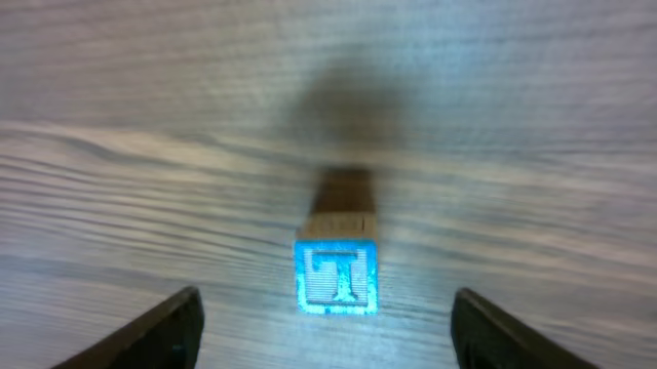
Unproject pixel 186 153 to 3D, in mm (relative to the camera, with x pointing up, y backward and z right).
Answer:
(13, -148, -62)

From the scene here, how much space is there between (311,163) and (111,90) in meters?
0.095

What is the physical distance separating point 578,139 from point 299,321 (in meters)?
0.141

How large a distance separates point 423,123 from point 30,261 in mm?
209

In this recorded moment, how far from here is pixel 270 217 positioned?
149 millimetres

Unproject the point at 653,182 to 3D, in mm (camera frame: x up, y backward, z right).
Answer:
(0, -125, 124)

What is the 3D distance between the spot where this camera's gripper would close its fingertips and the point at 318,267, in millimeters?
22

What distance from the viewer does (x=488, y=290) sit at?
0.469ft

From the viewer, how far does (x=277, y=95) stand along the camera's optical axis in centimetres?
13.7

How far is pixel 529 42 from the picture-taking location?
0.120m

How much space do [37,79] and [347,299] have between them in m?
0.168

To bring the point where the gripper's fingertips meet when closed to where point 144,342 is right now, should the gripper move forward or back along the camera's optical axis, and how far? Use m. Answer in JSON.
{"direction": "back", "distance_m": 0.029}

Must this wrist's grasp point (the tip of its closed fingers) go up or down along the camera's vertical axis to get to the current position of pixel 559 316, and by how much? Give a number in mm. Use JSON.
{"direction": "down", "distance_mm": 22}

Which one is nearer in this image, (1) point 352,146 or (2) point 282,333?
(1) point 352,146

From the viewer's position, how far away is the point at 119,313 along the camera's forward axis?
173 millimetres

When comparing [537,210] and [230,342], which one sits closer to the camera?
[537,210]

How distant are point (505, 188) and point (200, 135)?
0.425ft

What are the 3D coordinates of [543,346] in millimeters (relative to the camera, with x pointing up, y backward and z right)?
(-30, -61, 40)

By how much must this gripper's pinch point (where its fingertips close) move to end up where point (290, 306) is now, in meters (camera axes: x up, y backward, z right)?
(-0.024, -0.064, -0.017)

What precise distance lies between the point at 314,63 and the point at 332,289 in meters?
0.087

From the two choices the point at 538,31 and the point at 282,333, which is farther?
the point at 282,333

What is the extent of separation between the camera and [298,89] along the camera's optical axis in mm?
135

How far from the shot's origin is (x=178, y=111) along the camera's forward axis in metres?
0.144

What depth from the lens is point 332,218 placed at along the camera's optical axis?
0.456 feet

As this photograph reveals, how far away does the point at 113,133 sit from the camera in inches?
5.95
